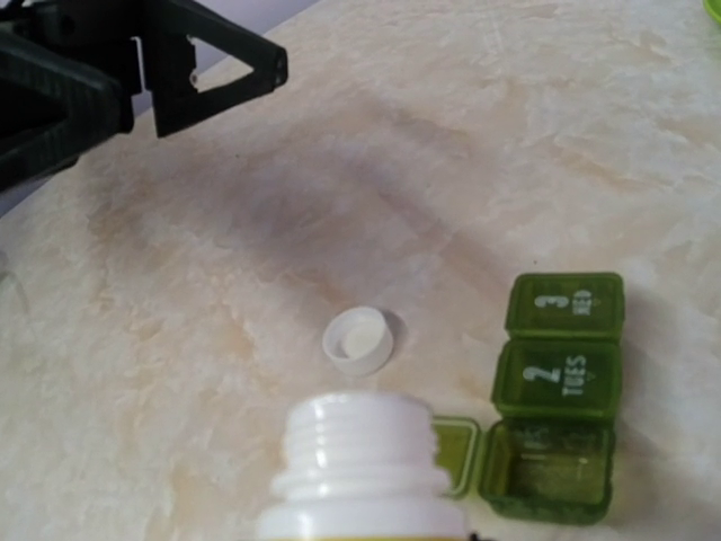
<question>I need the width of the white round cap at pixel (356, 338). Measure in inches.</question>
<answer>1.1in.</answer>
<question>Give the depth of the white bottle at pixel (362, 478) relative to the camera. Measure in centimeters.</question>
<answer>7.6cm.</answer>
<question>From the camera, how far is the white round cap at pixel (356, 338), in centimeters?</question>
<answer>25.5cm.</answer>
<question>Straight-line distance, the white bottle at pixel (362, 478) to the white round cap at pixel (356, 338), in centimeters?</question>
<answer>17.9cm.</answer>
